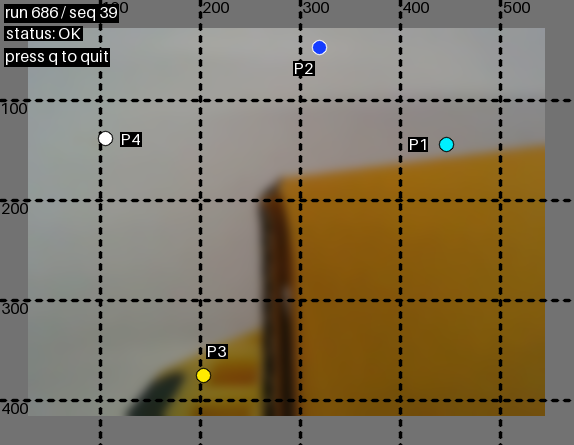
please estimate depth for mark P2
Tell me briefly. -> The camera is 25.8 cm from mark P2.
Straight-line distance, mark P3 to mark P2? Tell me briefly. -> It comes to 26.4 cm.
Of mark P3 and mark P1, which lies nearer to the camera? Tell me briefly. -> The closer one is mark P3.
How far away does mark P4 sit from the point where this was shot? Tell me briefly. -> Around 21.0 cm.
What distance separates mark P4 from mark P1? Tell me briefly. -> It comes to 24.3 cm.
